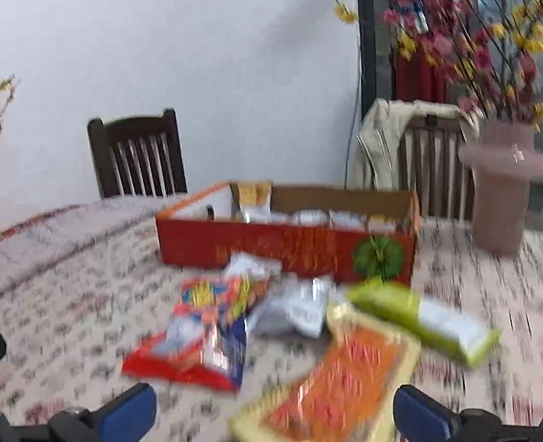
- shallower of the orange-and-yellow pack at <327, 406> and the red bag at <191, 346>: The orange-and-yellow pack
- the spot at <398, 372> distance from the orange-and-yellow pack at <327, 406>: 3 inches
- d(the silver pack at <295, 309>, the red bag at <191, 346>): 4 inches
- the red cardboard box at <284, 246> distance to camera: 17 inches
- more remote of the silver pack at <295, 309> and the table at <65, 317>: The table
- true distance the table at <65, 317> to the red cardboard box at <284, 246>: 10 inches
